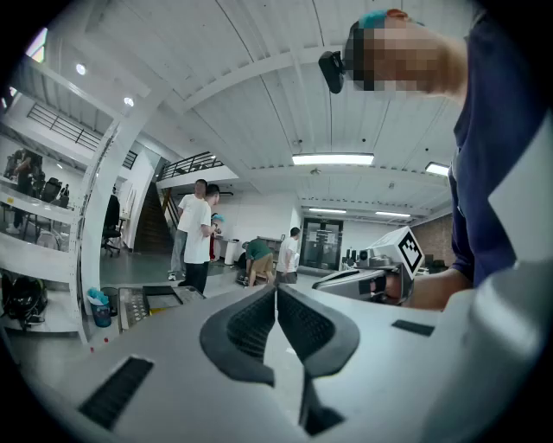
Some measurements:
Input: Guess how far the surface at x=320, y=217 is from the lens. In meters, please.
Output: About 5.88 m.
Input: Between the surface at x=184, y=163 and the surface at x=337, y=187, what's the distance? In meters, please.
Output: About 6.07 m.
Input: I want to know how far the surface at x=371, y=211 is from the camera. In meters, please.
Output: About 4.33 m.
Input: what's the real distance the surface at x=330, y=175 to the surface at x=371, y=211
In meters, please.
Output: About 3.12 m.
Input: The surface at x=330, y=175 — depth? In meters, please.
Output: About 2.60 m.
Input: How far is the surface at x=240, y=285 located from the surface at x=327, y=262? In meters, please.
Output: About 4.10 m.
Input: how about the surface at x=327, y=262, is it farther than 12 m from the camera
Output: No.
